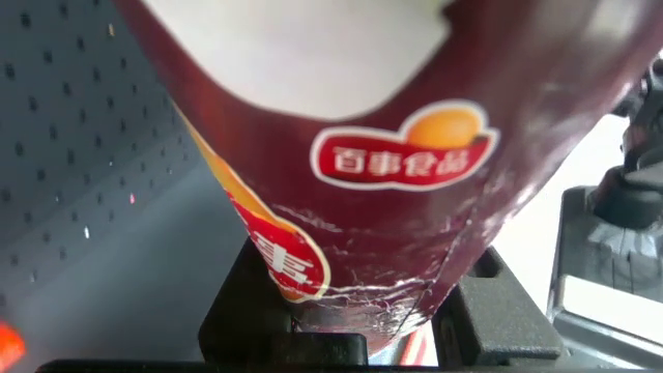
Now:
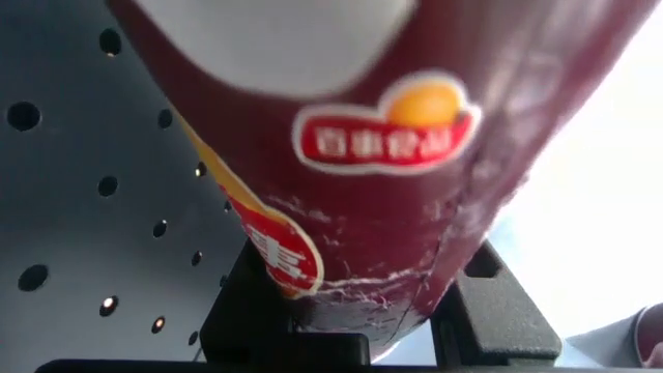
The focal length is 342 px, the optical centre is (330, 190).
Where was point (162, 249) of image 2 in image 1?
[156, 87]
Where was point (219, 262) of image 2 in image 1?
[175, 112]
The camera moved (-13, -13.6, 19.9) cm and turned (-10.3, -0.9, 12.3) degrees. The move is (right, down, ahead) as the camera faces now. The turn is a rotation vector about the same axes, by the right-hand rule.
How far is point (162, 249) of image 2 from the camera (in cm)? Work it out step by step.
Match in image 1: (156, 87)
Lens distortion: small
Without the rotation = (156, 87) rotated by (10.3, 0.9, -12.3) degrees = (126, 60)
Parallax in y = 60 - 249 = -189 px
Pixels from centre = 60 - 190 = -130 px
Depth = (focal length · move down - pixels from centre · move ahead) / parallax = (342 · (-13.6) - (-130) · 19.9) / (-189) = (-4651.2 - (-2587)) / (-189) = -2064.2 / (-189) = 10.9 cm
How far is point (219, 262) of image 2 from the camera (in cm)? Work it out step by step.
Match in image 1: (175, 112)
Lens distortion: small
Without the rotation = (175, 112) rotated by (10.3, 0.9, -12.3) degrees = (154, 82)
Parallax in y = 82 - 262 = -180 px
Pixels from centre = 82 - 190 = -108 px
Depth = (focal length · move down - pixels from centre · move ahead) / parallax = (342 · (-13.6) - (-108) · 19.9) / (-180) = (-4651.2 - (-2149.2)) / (-180) = -2502 / (-180) = 13.9 cm
